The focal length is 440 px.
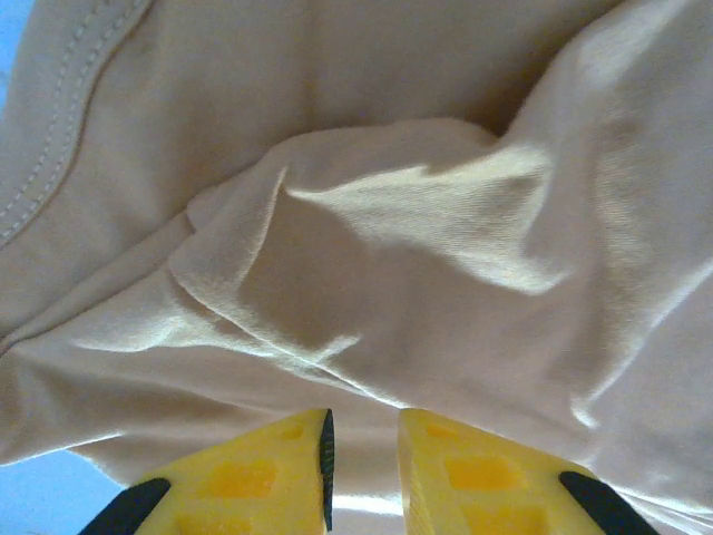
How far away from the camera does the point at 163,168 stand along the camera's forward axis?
0.298ft

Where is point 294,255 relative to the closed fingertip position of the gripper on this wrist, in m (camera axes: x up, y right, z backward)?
(0.037, -0.016, -0.010)

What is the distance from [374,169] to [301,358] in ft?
0.16

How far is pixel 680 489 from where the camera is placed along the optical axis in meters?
0.13

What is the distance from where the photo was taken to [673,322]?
0.364 feet

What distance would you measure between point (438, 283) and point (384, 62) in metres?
0.05

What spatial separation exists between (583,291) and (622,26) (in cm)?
5.6

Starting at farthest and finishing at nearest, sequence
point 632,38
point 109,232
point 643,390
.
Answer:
point 643,390, point 109,232, point 632,38

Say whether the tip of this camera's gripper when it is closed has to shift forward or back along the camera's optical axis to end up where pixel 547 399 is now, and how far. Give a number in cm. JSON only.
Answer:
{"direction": "forward", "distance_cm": 2.2}

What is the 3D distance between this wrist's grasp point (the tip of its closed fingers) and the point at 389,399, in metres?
0.02

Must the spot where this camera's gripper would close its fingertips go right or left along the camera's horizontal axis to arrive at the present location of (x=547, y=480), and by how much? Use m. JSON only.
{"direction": "right", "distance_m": 0.026}

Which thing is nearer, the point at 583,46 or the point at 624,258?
the point at 583,46

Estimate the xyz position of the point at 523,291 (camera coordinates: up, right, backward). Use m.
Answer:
(-0.006, 0.040, -0.105)

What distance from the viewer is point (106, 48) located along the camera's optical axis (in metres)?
0.08

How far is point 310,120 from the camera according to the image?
89mm

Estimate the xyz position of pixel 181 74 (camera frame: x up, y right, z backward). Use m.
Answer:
(0.036, -0.033, -0.081)

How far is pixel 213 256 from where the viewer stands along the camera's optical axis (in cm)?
10.0

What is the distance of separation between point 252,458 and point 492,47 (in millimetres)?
84

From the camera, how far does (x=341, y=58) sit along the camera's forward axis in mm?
81

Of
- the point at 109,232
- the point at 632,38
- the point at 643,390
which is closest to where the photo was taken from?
the point at 632,38

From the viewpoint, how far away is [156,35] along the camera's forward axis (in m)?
0.08

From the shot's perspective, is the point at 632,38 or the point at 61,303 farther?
the point at 61,303

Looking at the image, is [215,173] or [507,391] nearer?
[215,173]

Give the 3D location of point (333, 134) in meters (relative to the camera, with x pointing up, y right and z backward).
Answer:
(0.027, -0.005, -0.090)

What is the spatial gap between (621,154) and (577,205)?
0.042 feet

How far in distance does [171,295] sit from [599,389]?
0.362ft

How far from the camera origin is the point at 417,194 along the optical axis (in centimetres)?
9.2
